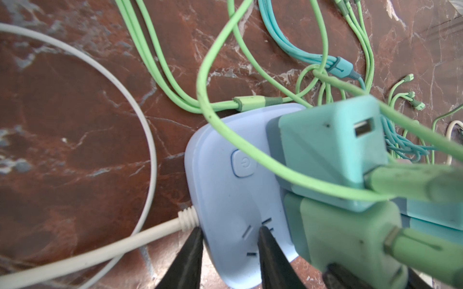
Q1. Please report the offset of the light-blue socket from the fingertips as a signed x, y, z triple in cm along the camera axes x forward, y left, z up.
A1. (-0.7, 0.5, 3.3)

